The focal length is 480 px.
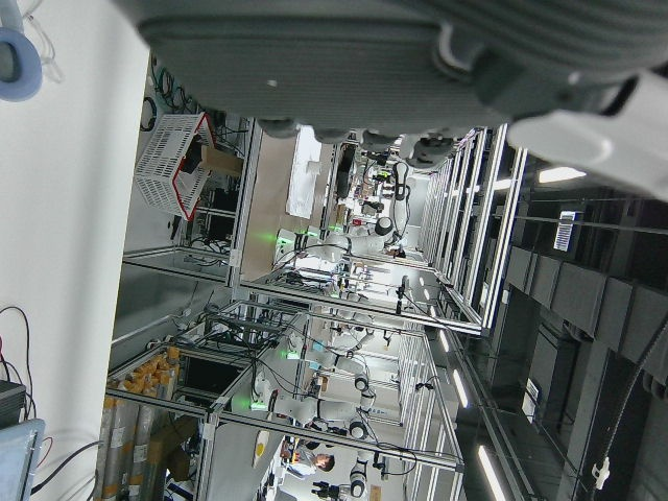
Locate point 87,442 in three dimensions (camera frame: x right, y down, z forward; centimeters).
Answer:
(-55.7, 43.4, 107.8)

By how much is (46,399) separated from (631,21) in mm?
1149

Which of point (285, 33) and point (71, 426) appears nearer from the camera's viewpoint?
point (285, 33)

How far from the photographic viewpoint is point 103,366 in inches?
42.86

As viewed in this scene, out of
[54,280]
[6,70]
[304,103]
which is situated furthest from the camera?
[54,280]

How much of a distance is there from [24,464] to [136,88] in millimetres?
759

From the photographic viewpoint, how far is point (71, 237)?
0.959m

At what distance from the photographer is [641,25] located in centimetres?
6.9

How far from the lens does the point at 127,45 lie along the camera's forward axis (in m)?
0.997

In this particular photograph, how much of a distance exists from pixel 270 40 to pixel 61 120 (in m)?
0.971

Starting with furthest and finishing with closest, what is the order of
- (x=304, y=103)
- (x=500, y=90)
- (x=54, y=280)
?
(x=54, y=280)
(x=304, y=103)
(x=500, y=90)

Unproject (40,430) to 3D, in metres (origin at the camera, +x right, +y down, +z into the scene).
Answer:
(-0.526, 0.324, 0.856)

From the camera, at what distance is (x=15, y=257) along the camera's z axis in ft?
2.860

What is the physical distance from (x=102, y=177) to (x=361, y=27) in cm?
104.1

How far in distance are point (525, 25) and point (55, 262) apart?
104.3 centimetres

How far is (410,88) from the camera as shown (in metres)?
0.098

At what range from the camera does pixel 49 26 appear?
0.843 m

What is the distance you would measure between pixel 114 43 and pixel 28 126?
25.1 cm

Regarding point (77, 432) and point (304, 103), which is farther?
point (77, 432)

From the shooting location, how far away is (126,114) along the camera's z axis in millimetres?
1027

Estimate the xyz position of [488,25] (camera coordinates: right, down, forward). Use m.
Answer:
(0.024, -0.035, 0.075)

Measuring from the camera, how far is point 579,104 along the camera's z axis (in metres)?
0.087

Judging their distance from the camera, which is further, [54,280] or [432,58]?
[54,280]
